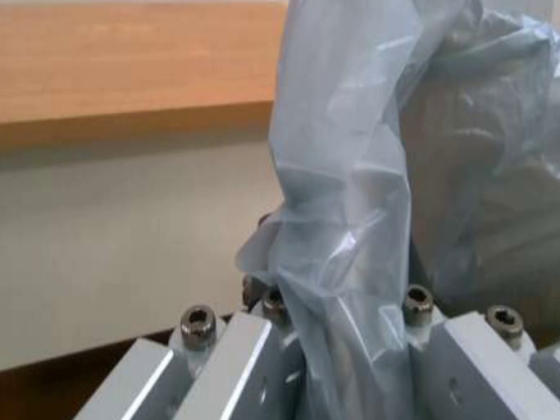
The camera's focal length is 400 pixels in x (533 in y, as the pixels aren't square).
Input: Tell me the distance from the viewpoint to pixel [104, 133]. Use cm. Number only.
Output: 26.8
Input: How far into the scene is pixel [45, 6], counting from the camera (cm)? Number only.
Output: 52.1
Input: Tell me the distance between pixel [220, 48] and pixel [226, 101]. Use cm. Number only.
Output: 12.2
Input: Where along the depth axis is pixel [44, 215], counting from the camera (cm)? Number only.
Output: 28.9
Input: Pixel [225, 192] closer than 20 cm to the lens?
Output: no
